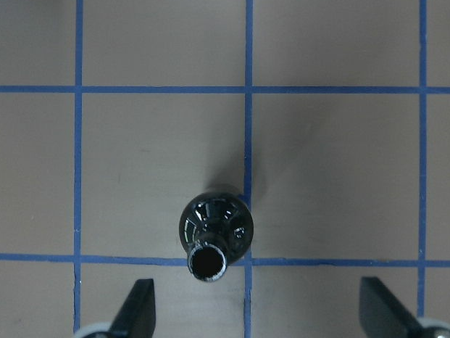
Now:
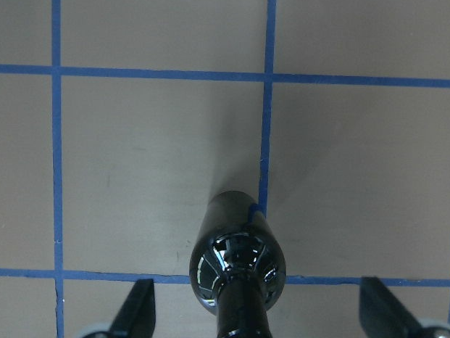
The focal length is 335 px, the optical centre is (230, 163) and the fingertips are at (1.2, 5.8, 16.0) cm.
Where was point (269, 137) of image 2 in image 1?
[251, 138]
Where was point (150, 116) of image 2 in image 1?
[153, 124]
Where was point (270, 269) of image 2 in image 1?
[239, 227]
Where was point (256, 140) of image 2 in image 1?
[241, 141]
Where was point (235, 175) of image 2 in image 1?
[223, 171]
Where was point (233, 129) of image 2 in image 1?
[221, 132]
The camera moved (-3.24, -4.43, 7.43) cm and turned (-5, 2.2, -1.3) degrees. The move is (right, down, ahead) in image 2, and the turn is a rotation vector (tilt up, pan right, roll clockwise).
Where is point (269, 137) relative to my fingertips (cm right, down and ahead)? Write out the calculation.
In image 1: (251, 138)
Lens distortion: small
With the camera's turn undone = (251, 138) rotated by (5, -2.2, 1.3) degrees = (239, 109)
Disparity in x = 239 − 269 = -30 px
Pixels from centre = 239 − 230 = 9 px
Depth = (focal length × move right − pixels from centre × move ahead) / disparity = (335 × (-3.24) − 9 × 7.43) / (-30) = (-1085.4 − 66.87) / (-30) = -1152.27 / (-30) = 38.4 cm
Right of the camera = (x − centre x) × depth / focal length = (269 − 230) × 38.4 / 335 = 4.5 cm
Down from the camera = (y − centre y) × depth / focal length = (137 − 163) × 38.4 / 335 = -3.0 cm
Offset = (right, down, depth) − fingertips = (4.5, -3.0, 38.4) − (1.2, 5.8, 16.0) = (3.3, -8.8, 22.4) cm
Between the fingers? no
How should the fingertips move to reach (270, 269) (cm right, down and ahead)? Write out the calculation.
In image 1: (239, 227)
Lens distortion: small
With the camera's turn undone = (239, 227) rotated by (5, -2.2, 1.3) degrees = (225, 197)
Disparity in y = 197 − 269 = -72 px
Pixels from centre = 197 − 163 = 34 px
Depth = (focal length × move down − pixels from centre × move ahead) / disparity = (335 × (-4.43) − 34 × 7.43) / (-72) = (-1484.05 − 252.62) / (-72) = -1736.67 / (-72) = 24.1 cm
Right of the camera = (x − centre x) × depth / focal length = (270 − 230) × 24.1 / 335 = 2.9 cm
Down from the camera = (y − centre y) × depth / focal length = (269 − 163) × 24.1 / 335 = 7.6 cm
Offset = (right, down, depth) − fingertips = (2.9, 7.6, 24.1) − (1.2, 5.8, 16.0) = (1.7, 1.8, 8.1) cm
Between the fingers? no
